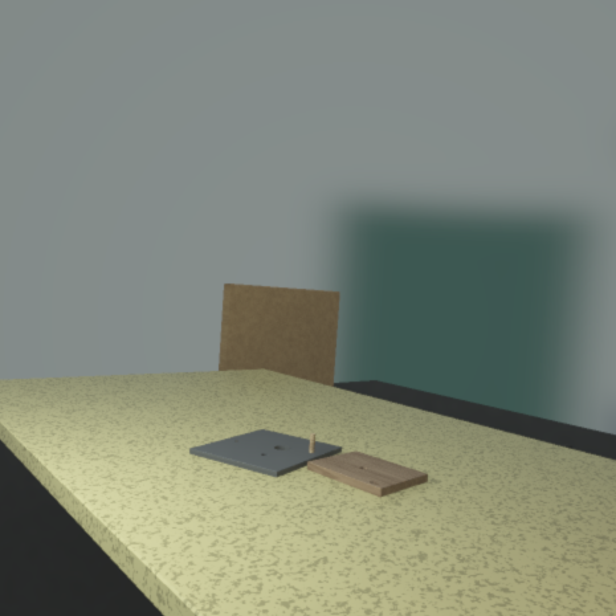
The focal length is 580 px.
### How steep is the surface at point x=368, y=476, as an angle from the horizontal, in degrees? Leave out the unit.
1

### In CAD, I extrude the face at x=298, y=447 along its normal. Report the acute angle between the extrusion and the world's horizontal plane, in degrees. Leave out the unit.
90

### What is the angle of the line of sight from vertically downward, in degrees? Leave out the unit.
88

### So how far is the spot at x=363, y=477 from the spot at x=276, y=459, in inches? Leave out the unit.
5.6

